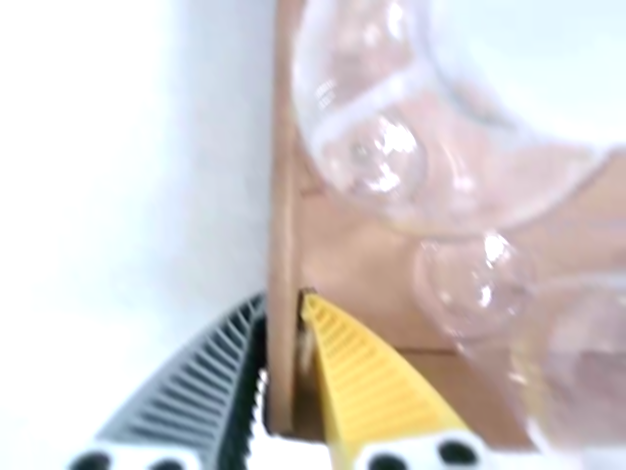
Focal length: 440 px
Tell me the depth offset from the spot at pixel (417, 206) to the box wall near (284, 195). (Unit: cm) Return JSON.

{"result_cm": -3.1}

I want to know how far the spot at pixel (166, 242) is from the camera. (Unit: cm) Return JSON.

{"result_cm": 13.8}

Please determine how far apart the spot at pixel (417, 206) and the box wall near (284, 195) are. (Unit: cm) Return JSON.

{"result_cm": 5.1}

